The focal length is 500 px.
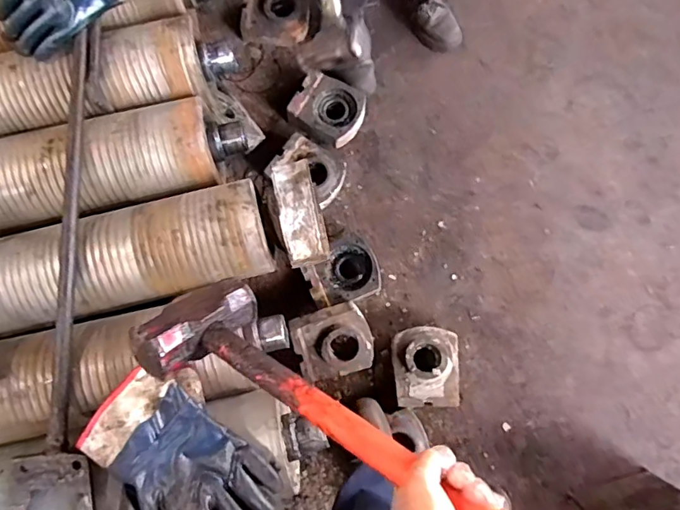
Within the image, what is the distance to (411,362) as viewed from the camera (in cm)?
118.8

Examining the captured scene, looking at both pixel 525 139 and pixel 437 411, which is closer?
pixel 437 411

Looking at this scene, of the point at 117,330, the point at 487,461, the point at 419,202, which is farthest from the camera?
the point at 419,202

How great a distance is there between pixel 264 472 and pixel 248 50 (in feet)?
3.82

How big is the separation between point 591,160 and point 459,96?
40.1 centimetres

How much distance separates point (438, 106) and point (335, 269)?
0.56 m

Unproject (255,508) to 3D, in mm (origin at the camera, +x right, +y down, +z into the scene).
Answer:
(-107, 322, 640)

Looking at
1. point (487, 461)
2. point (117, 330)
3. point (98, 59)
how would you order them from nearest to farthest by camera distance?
point (117, 330)
point (98, 59)
point (487, 461)

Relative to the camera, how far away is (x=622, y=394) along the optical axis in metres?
1.25

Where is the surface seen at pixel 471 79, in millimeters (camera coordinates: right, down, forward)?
(370, -493, 1416)

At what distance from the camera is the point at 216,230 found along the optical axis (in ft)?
2.44

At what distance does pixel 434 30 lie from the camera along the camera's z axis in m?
1.39

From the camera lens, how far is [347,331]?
1.15 meters

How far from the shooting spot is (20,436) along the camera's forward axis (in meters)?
0.69

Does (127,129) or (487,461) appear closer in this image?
(127,129)

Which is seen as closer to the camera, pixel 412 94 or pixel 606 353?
pixel 606 353

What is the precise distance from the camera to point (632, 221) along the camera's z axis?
136.0 cm

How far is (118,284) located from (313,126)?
734 mm

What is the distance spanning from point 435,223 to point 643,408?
68.4cm

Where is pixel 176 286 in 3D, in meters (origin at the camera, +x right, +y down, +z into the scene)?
(-0.246, 0.047, 0.757)

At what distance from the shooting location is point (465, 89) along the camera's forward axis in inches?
55.45

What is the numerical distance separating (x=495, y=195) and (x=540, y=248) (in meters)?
0.18

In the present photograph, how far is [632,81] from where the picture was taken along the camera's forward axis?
1399 mm
